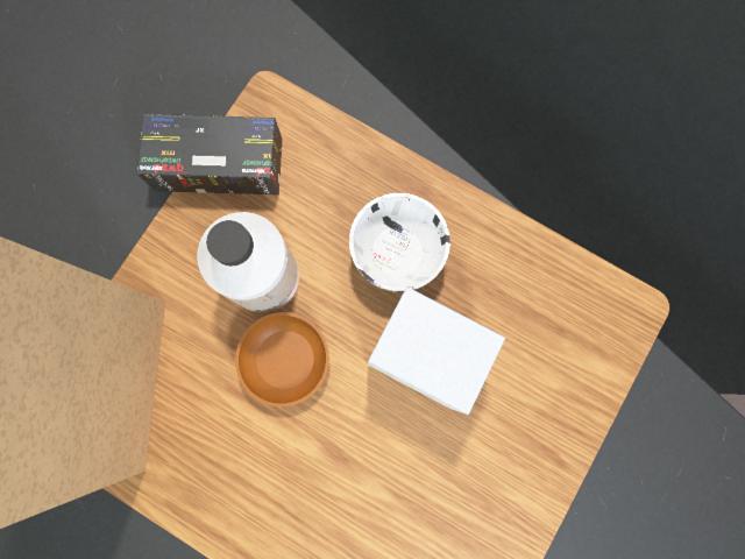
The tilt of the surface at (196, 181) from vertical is 1°.
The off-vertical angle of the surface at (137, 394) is 0°.
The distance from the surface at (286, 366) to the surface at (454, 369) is 16.3cm.
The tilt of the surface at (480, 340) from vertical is 90°.
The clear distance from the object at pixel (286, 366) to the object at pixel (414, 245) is 5.9cm.
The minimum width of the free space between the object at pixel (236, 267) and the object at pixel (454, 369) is 8.9cm.
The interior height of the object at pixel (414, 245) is 3.9cm.
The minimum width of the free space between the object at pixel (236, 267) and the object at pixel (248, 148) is 4.5cm.
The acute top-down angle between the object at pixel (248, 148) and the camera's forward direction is 90°.
